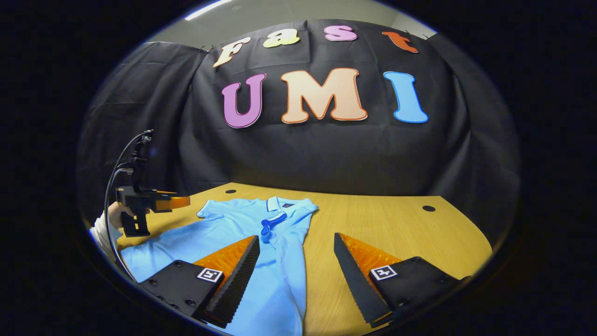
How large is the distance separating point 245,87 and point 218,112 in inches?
8.81

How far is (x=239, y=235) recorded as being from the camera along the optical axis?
314 mm

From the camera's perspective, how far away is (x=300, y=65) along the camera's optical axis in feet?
1.781

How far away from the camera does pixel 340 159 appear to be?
0.597 meters

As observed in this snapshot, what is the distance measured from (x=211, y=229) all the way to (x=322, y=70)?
809 millimetres

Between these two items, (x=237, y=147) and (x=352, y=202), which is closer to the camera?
(x=352, y=202)

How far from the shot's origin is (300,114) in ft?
1.963

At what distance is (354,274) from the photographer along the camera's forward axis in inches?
2.94

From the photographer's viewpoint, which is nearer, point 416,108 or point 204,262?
point 204,262

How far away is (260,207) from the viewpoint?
496mm

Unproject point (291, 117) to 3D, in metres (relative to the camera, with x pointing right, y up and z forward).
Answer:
(-0.032, 0.269, 0.612)

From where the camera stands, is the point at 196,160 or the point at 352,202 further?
the point at 196,160

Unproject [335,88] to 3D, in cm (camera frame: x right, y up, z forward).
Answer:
(15.5, 40.5, 53.3)

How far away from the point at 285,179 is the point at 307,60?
0.690 metres

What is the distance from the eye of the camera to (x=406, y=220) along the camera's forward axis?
1.092 feet

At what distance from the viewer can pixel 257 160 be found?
70.6 cm

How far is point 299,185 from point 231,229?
40.6 centimetres
